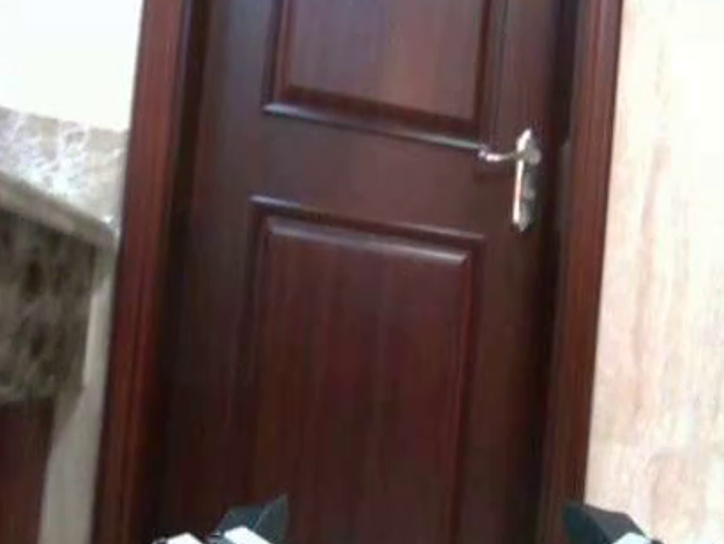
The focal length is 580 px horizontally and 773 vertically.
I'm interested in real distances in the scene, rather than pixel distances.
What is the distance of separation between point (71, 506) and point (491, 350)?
75.9 centimetres

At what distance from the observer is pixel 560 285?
3.291 ft

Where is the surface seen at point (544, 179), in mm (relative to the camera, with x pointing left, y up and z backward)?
(-359, 134, -1099)

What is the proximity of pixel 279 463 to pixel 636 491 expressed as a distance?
25.54 inches

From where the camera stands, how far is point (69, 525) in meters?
0.937

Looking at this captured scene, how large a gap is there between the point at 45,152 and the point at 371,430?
0.656 metres

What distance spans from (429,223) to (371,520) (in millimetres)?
439

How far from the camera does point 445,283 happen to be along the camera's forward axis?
109.4 cm

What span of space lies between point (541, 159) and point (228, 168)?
0.598 meters

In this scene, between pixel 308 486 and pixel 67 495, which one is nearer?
pixel 67 495

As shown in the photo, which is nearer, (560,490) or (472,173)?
(560,490)

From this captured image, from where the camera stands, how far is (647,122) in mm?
1027

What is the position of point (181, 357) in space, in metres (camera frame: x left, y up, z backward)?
(0.328, -0.120, -1.065)

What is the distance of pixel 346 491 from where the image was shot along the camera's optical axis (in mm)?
1063

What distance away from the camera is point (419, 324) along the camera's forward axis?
1087mm

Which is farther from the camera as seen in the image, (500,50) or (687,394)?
(500,50)

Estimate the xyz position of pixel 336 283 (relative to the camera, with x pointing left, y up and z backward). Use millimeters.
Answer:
(44, -18, -1087)

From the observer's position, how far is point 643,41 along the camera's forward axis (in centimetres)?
103.8

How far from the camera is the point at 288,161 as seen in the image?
110.0 centimetres

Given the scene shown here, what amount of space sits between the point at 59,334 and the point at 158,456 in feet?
0.833

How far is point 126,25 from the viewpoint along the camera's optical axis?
1.018 meters
